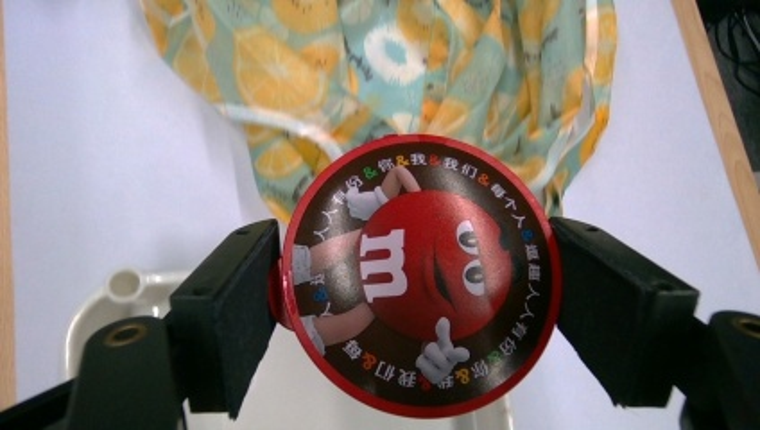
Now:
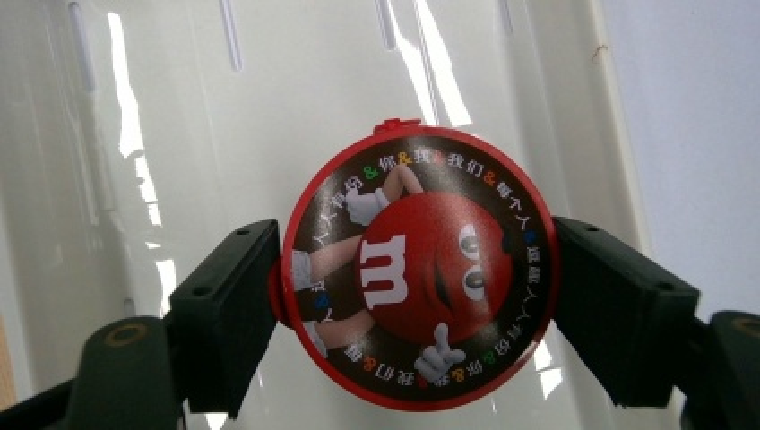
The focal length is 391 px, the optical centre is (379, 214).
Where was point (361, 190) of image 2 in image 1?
moved
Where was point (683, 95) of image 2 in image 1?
[573, 394]
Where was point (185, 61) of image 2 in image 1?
hidden
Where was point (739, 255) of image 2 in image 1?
out of view
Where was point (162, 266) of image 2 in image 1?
out of view
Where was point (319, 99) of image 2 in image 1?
[306, 402]
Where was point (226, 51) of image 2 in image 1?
hidden
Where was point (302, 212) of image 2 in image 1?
on the gripper
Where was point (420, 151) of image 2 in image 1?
moved
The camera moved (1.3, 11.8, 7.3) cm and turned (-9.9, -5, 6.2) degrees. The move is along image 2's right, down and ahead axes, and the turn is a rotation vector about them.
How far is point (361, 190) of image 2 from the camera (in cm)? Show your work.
In image 1: it moved, so can't triangulate
Depth by eye ≈ 7.3 cm
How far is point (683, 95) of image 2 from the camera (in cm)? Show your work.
In image 1: (573, 394)
Lens distortion: small
Corrected for the turn = (573, 394) rotated by (9.9, 5, -6.2) degrees = (619, 301)
Disparity in y = 301 − 95 = 206 px
Pixels from centre = 301 − 214 = 87 px
Depth = (focal length × move down − pixels from centre × move ahead) / disparity = (391 × 11.8 − 87 × 7.3) / 206 = (4613.8 − 635.1) / 206 = 3978.7 / 206 = 19.3 cm
